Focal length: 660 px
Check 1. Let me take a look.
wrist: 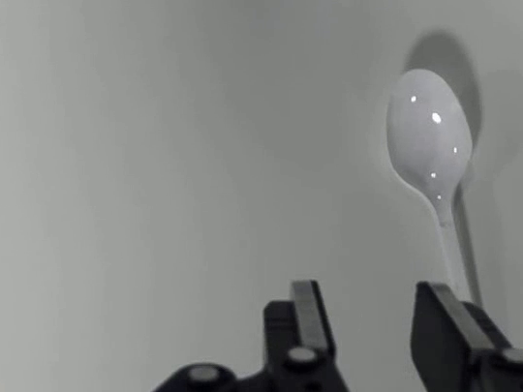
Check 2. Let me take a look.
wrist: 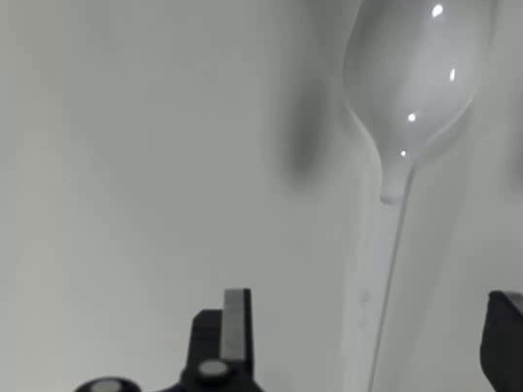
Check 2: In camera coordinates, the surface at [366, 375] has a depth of 20.6 centimeters.
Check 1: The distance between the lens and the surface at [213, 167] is 32.6 centimeters.
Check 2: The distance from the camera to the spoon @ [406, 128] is 19.2 centimeters.
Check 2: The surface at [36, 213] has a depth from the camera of 19.4 centimeters.
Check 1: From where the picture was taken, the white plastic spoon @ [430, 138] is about 30.8 centimeters away.
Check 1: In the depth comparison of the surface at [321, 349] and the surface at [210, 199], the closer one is the surface at [321, 349].
